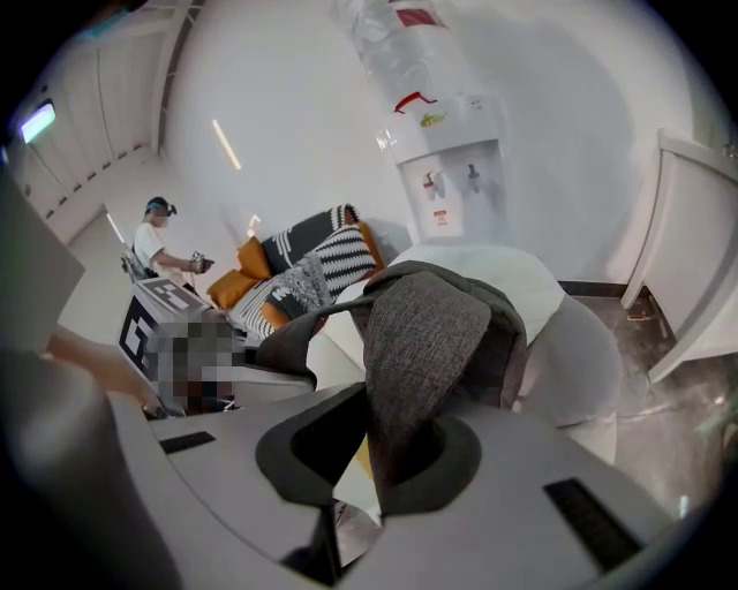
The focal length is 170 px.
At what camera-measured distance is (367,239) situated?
84.9 centimetres

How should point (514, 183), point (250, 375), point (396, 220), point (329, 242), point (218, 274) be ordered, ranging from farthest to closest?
point (218, 274) → point (396, 220) → point (329, 242) → point (514, 183) → point (250, 375)

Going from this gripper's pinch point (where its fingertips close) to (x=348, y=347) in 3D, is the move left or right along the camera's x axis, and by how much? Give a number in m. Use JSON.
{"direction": "left", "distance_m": 0.071}

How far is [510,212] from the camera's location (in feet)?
1.091

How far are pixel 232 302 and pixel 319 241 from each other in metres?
1.018

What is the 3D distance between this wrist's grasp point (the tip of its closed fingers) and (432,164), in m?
0.453

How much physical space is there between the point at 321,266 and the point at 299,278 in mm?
97

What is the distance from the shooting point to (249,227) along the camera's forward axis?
4.504 ft

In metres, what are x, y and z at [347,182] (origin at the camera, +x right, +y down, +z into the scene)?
(-0.125, -0.556, 0.754)

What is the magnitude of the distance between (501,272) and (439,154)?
293 millimetres

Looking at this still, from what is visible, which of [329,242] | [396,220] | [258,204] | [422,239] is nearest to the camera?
[422,239]

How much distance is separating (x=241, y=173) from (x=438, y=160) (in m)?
1.421

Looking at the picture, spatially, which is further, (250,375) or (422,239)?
(422,239)

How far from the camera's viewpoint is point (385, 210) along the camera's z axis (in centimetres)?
78.4

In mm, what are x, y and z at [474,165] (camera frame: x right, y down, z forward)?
(224, -292, 300)

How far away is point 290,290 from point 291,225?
831 mm

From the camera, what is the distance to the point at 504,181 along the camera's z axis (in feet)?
0.960

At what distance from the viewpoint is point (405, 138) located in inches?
12.31

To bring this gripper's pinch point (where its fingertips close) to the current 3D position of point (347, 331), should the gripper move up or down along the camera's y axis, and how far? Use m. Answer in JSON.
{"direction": "down", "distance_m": 0.053}

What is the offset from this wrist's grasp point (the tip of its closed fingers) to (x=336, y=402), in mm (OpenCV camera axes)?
(-12, -1, -29)

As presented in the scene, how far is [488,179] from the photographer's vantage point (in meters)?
0.308

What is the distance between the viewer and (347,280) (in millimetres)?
695

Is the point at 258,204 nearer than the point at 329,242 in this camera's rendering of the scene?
No

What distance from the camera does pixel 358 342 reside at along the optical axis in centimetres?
51.4

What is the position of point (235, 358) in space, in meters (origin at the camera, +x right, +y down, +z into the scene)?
(-0.132, 0.059, 0.137)

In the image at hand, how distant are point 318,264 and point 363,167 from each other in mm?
486
